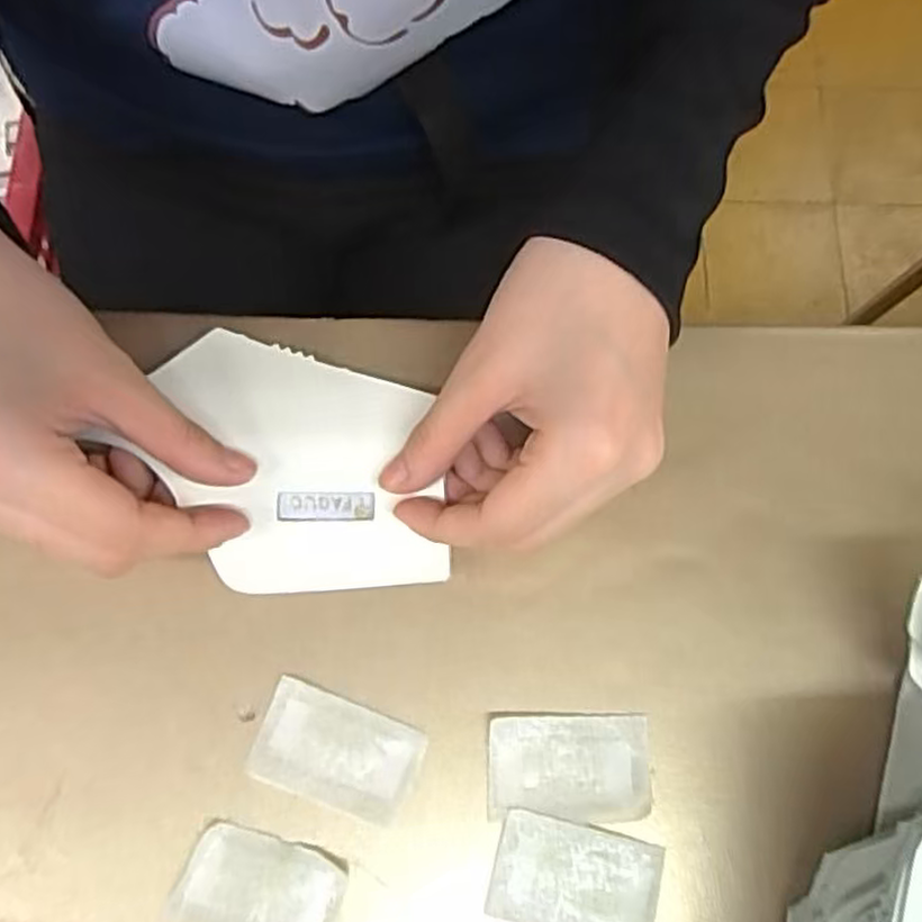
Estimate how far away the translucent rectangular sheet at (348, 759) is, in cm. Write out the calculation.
Endpoints: (262, 722), (411, 785)
Real size ≈ 5.5 cm
Size in the image = √((411 - 262)² + (785 - 722)²) = 162 px
Focal length ≈ 780 px
Distance = focal length × real size / size in the image = 780 × 5.5 / 162 = 26.5 cm
